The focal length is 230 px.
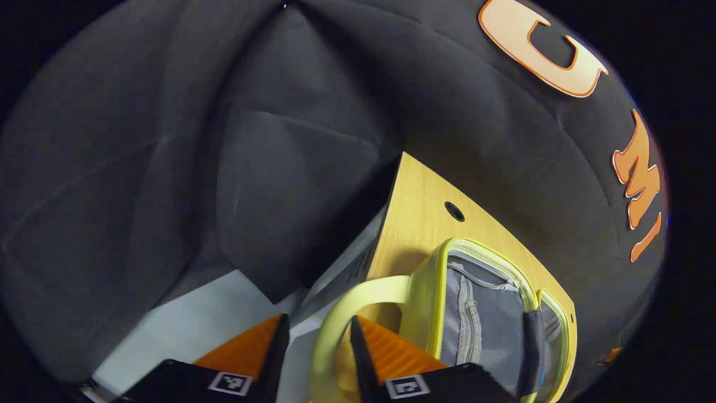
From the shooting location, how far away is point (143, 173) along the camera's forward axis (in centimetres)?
28.1

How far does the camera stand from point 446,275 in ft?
0.711

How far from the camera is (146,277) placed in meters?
0.391

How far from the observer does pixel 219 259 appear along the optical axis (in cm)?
76.4

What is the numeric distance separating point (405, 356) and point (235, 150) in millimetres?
562

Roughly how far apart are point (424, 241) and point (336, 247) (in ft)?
1.701

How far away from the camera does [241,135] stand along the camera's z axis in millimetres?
469

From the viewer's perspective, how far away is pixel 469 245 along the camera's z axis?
0.228 meters

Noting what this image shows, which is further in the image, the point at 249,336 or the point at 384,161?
the point at 384,161

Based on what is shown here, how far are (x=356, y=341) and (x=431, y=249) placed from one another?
0.776ft

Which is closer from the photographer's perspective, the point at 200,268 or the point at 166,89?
the point at 166,89

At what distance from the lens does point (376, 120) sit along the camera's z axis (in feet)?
1.702

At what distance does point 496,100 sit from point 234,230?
2.762ft

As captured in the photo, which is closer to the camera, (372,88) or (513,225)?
(372,88)

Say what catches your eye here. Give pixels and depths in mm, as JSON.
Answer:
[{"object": "pale floor", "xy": [189, 324], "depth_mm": 590}, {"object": "lid", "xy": [481, 317], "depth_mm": 200}]

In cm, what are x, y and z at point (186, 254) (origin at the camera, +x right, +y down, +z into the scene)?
(-53.9, 18.0, 55.6)

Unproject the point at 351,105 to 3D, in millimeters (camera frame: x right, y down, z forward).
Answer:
(-8, -254, 491)

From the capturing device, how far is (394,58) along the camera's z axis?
1.310 ft
